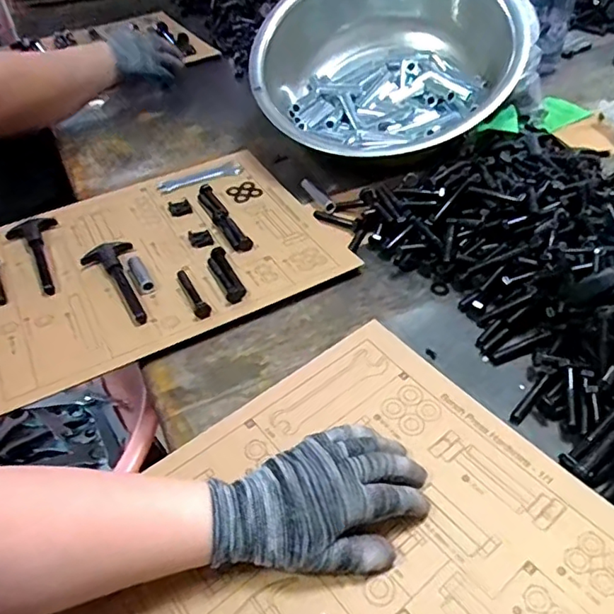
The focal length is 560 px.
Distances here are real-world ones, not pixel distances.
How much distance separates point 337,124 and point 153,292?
0.373m

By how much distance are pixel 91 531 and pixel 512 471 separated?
29.9 centimetres

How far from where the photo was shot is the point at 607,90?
93.8 cm

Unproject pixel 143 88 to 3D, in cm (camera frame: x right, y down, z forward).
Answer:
(-29.6, -39.6, 101.3)

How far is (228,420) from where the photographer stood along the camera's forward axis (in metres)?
0.456

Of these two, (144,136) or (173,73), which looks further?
(173,73)

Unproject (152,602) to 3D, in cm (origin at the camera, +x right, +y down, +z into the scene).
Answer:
(-10.1, 19.3, 36.5)

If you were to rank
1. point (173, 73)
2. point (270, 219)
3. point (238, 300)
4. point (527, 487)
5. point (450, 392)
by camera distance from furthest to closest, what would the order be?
point (173, 73), point (270, 219), point (238, 300), point (450, 392), point (527, 487)

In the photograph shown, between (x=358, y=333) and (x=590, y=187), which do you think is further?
(x=590, y=187)

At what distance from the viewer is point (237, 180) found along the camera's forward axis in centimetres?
75.3

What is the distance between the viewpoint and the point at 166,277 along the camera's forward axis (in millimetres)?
605

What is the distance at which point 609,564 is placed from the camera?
1.211 feet

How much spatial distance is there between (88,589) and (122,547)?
0.113 feet

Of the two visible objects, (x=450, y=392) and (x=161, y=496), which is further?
(x=450, y=392)

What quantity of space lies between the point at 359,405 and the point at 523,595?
17.9cm

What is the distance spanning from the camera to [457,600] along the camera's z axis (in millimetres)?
360

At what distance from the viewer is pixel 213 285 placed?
1.945 ft

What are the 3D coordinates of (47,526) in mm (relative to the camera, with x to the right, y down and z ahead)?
(-146, 124, 314)

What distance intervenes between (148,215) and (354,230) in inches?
10.18

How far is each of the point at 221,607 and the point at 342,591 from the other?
79mm

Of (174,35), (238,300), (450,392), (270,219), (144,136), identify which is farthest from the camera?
(174,35)

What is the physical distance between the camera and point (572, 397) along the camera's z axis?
1.550ft

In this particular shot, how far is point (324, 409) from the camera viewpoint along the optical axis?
0.468m
